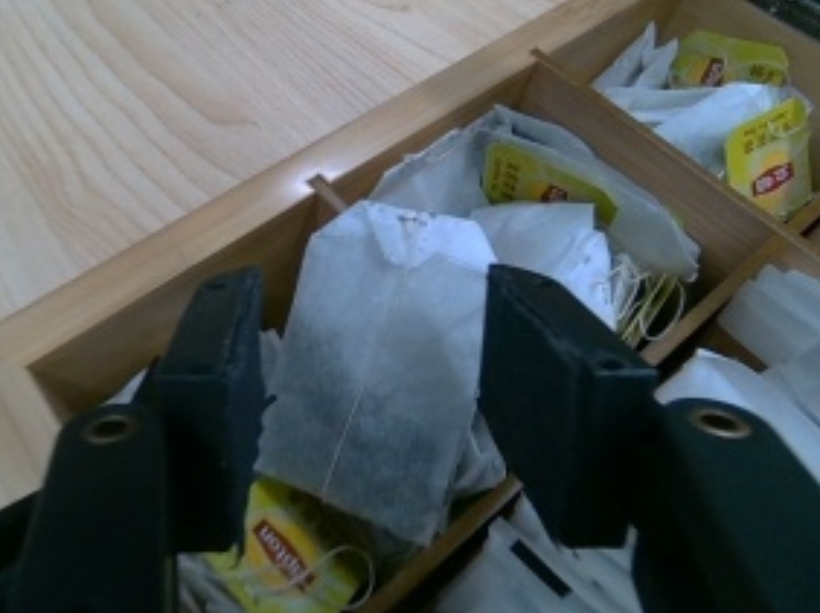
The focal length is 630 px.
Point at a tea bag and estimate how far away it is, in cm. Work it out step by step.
Pixel: (379, 358)
Edge pixels: (347, 508), (409, 210)
Span in pixels = √((409 - 347)² + (508 - 210)²) = 304 px
Physical span ≈ 5.4 cm
Depth = focal length × physical span / span in pixels = 630 × 5.4 / 304 = 11.2 cm
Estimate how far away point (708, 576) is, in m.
0.052
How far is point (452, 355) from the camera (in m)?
0.099
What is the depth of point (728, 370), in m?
0.120
